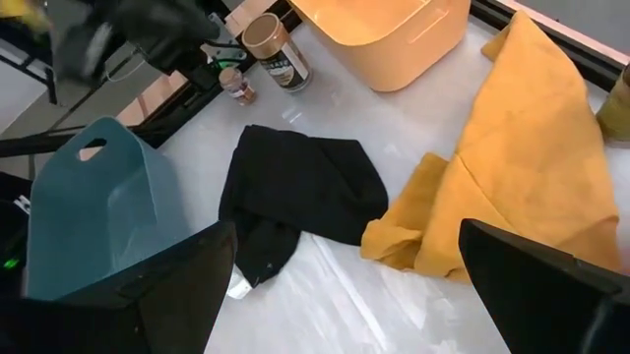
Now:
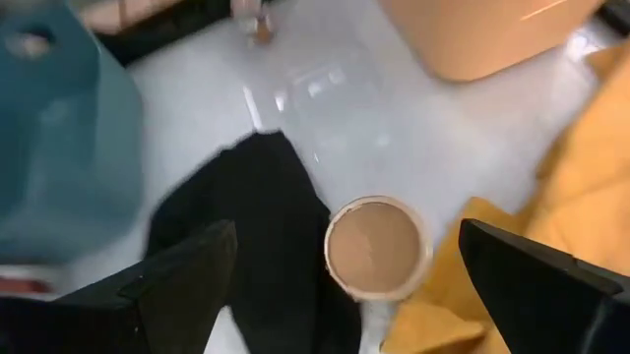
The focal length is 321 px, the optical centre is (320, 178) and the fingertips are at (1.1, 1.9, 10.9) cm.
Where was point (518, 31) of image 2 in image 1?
[413, 50]
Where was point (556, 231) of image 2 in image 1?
[462, 167]
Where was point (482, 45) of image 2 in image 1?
[394, 65]
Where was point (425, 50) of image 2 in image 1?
[363, 77]
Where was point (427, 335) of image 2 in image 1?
[386, 240]
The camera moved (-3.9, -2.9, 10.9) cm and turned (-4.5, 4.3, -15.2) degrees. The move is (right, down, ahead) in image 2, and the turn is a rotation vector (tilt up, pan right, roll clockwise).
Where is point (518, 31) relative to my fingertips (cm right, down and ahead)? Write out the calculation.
In image 1: (413, 50)
Lens distortion: small
Without the rotation = (413, 50) rotated by (4.5, -4.3, 15.2) degrees = (424, 50)
Parallax in x = 424 - 518 = -94 px
Pixels from centre = 424 - 320 = 104 px
Depth = (focal length * move right - pixels from centre * move ahead) / parallax = (321 * (-3.9) - 104 * 10.9) / (-94) = (-1251.9 - 1133.6) / (-94) = -2385.5 / (-94) = 25.4 cm
Right of the camera ≈ 15.9 cm
Down from the camera ≈ -11.7 cm
Offset = (right, down, depth) - fingertips = (15.9, -11.7, 25.4) - (1.1, 1.9, 10.9) = (14.8, -13.6, 14.5) cm
Between the fingers? no
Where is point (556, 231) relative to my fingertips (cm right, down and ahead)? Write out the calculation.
In image 1: (462, 167)
Lens distortion: small
Without the rotation = (462, 167) rotated by (4.5, -4.3, 15.2) degrees = (436, 176)
Parallax in x = 436 - 556 = -120 px
Pixels from centre = 436 - 320 = 116 px
Depth = (focal length * move right - pixels from centre * move ahead) / parallax = (321 * (-3.9) - 116 * 10.9) / (-120) = (-1251.9 - 1264.4) / (-120) = -2516.3 / (-120) = 21.0 cm
Right of the camera ≈ 15.7 cm
Down from the camera ≈ 3.5 cm
Offset = (right, down, depth) - fingertips = (15.7, 3.5, 21.0) - (1.1, 1.9, 10.9) = (14.6, 1.6, 10.1) cm
Between the fingers? no
